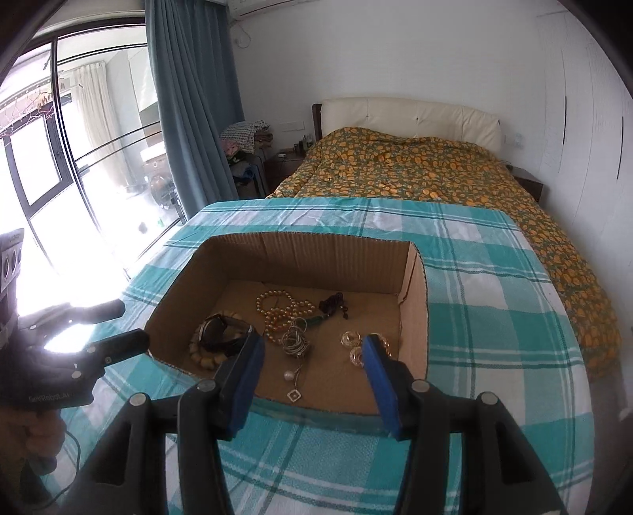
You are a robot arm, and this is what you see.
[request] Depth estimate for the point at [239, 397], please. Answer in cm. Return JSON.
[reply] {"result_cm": 7.7}
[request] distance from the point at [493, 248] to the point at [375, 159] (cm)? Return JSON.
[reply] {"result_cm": 147.7}
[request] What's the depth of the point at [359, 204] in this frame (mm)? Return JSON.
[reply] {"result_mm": 552}
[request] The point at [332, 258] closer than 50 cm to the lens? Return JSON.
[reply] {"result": true}
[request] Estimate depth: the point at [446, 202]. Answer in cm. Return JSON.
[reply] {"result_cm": 111.1}
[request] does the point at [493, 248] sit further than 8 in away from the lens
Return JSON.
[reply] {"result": true}
